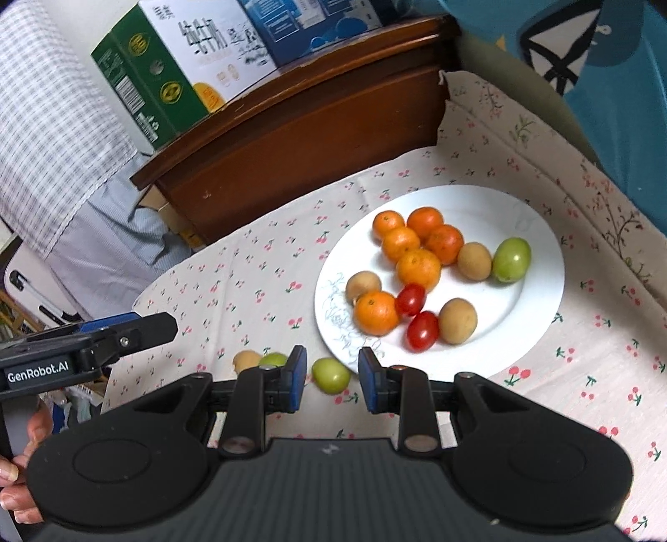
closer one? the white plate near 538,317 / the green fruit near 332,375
white plate
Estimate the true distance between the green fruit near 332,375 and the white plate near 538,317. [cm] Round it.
15
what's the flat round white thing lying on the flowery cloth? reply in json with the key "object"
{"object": "plate"}
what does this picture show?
a black gripper is reaching toward a white plate of small orange, red, tan and green fruits on a cloth with a little floral print, with a few more fruits lying off the plate and some boxes on a wooden ledge behind.
